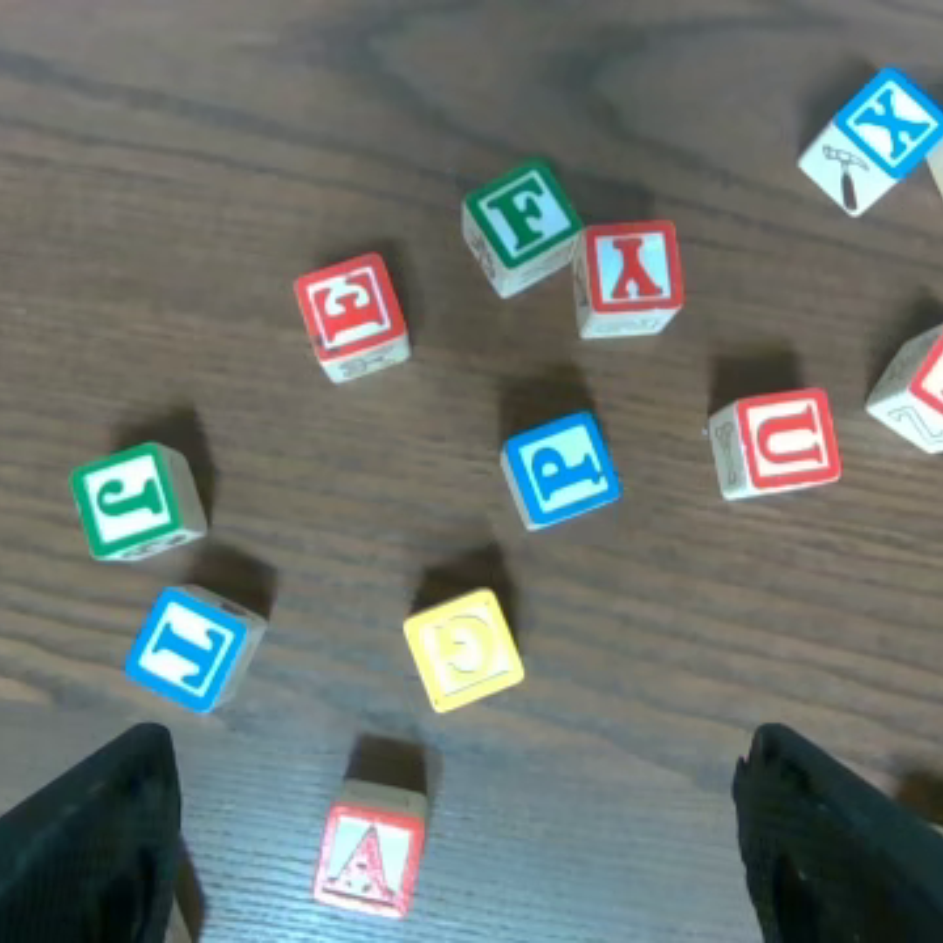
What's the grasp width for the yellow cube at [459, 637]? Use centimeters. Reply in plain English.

Somewhere near 3.0 centimetres.

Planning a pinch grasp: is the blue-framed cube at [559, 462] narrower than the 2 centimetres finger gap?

Nope.

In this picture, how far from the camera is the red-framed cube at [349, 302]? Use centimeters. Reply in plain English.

Close to 27.5 centimetres.

